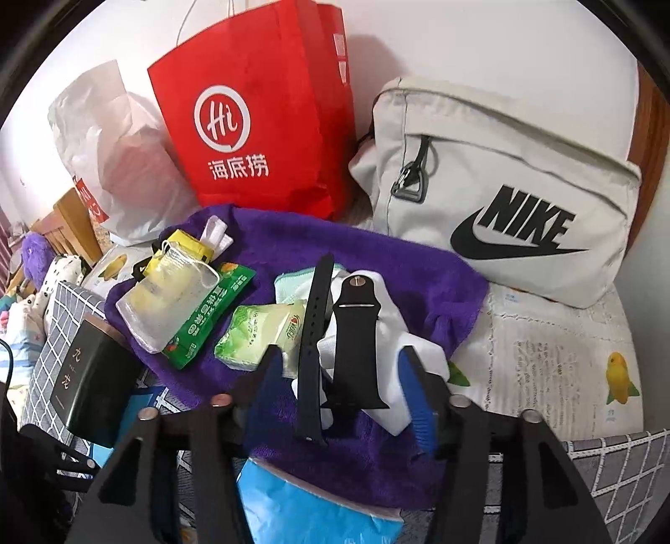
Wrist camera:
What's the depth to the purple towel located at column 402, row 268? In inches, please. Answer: Looks like 9.2 in.
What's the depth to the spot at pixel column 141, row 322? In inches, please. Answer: Looks like 7.6 in.
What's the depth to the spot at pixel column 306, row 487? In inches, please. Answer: Looks like 3.8 in.
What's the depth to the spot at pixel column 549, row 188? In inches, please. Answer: Looks like 6.2 in.
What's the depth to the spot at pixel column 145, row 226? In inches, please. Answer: Looks like 12.4 in.
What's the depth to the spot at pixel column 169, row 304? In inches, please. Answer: Looks like 8.4 in.
